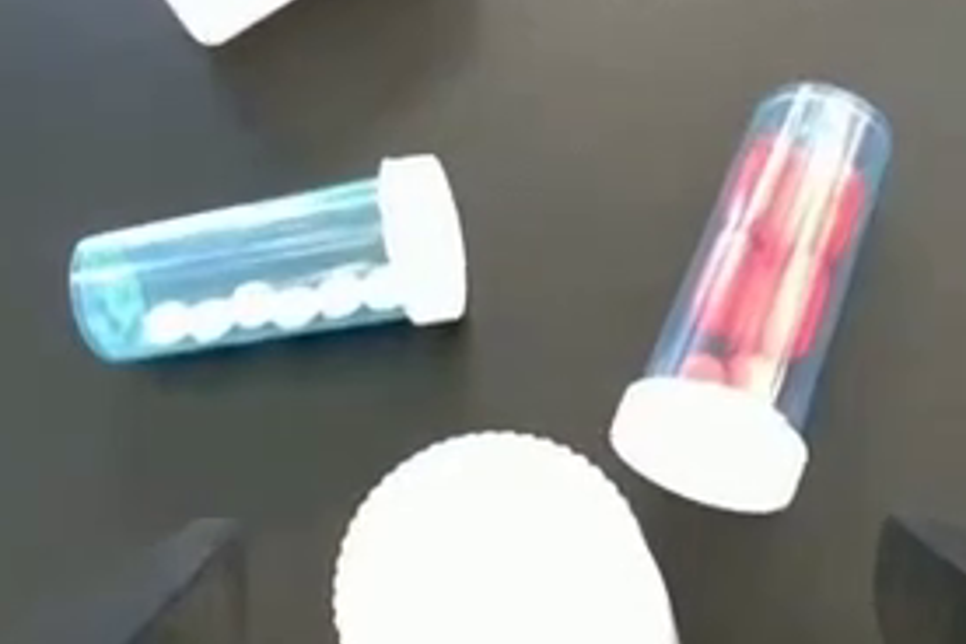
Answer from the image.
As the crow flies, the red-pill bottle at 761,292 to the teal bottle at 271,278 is 3.1 inches.
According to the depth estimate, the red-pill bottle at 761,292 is 6.5 inches from the camera.
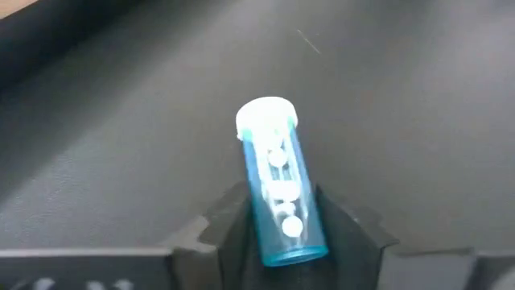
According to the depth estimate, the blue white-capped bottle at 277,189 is 3.7 inches from the camera.
